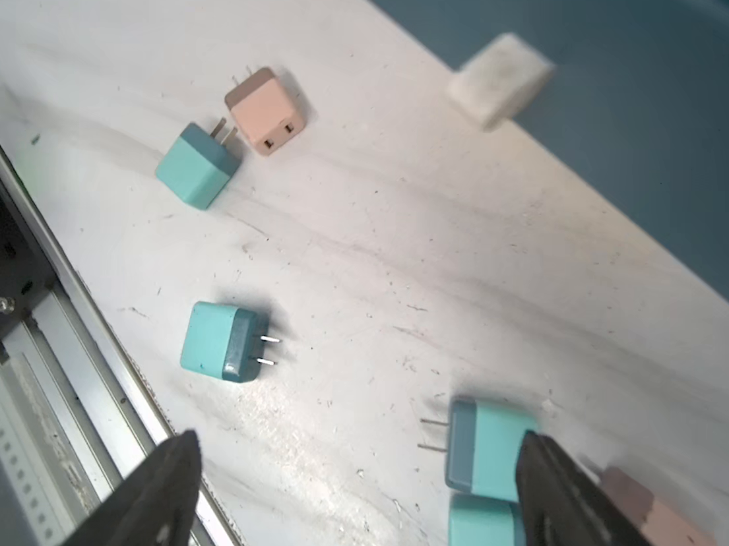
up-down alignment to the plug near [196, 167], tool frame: down by 2.8 centimeters
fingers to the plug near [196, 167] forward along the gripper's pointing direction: 22.7 centimeters
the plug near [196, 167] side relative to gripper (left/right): left
